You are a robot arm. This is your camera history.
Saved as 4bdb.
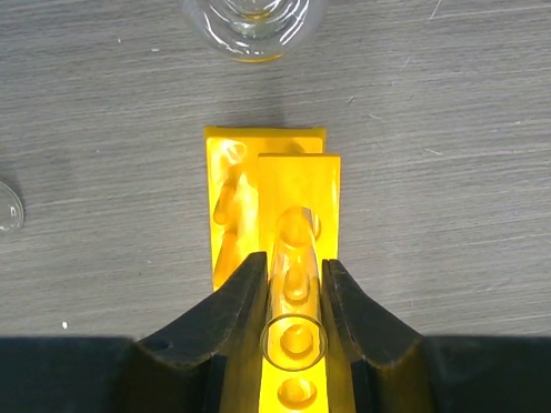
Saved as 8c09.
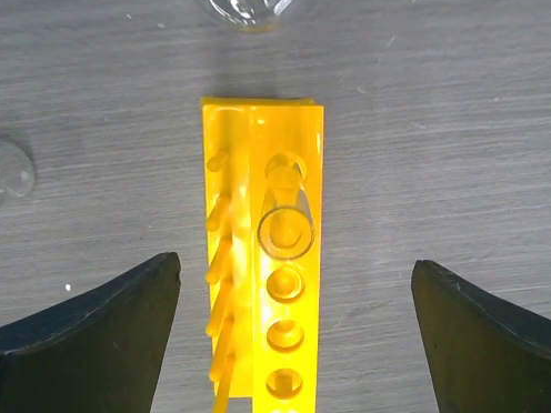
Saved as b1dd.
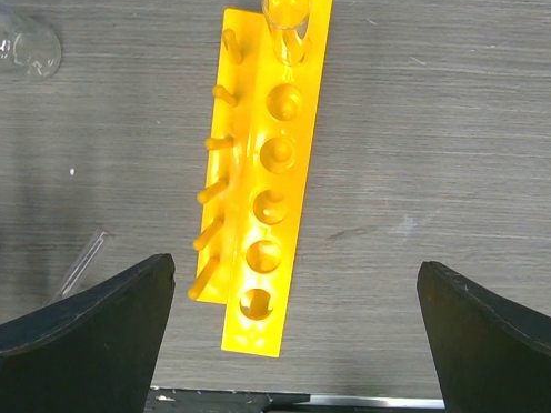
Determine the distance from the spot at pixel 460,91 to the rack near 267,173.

7.3 inches

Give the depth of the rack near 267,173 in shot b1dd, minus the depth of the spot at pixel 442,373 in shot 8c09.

5.8 inches

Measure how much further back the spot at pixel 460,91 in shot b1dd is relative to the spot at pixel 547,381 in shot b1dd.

10.7 inches

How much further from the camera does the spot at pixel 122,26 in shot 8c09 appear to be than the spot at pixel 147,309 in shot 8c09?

6.9 inches

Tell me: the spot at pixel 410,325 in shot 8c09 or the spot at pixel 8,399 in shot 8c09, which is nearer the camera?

the spot at pixel 8,399 in shot 8c09

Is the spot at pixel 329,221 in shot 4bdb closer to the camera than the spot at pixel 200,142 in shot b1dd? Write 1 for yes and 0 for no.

1

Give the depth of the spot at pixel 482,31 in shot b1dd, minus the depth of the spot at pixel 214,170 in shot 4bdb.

2.4 inches

